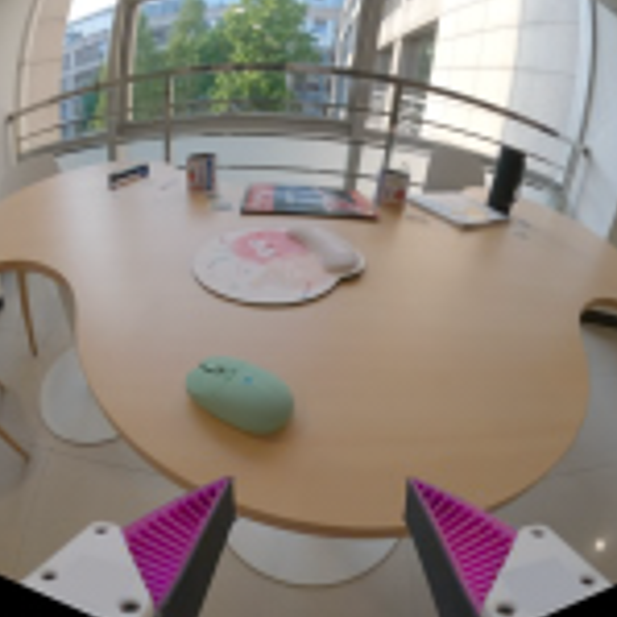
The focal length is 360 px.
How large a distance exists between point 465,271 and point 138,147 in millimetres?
2230

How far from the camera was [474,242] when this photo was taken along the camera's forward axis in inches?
27.76

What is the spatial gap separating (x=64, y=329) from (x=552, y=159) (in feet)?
10.488

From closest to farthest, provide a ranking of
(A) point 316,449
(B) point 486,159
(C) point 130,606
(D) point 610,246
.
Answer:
(C) point 130,606
(A) point 316,449
(D) point 610,246
(B) point 486,159

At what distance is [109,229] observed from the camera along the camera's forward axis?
616mm

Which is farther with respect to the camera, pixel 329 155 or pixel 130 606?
pixel 329 155

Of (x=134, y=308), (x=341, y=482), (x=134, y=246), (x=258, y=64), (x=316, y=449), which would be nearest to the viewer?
(x=341, y=482)

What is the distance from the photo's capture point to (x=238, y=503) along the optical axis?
0.774 feet

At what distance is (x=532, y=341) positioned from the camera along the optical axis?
0.436m

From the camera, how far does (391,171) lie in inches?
30.52

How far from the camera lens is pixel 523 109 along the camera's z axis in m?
2.162

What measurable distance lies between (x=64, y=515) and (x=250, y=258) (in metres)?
1.010

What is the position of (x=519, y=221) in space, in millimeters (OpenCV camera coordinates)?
(624, -279, 932)

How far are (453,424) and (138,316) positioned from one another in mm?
370

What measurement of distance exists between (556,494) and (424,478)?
3.961ft

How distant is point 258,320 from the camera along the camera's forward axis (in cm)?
41.6

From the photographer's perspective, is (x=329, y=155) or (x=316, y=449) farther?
(x=329, y=155)

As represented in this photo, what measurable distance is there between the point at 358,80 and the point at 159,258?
1849 mm

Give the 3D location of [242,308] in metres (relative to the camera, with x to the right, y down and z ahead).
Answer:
(-0.080, -0.001, 0.432)

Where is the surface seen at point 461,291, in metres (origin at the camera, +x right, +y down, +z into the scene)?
(0.233, -0.030, 0.521)

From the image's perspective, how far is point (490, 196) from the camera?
967mm

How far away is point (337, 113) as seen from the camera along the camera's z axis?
1.939 m

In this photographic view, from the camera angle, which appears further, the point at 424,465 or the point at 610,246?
the point at 610,246
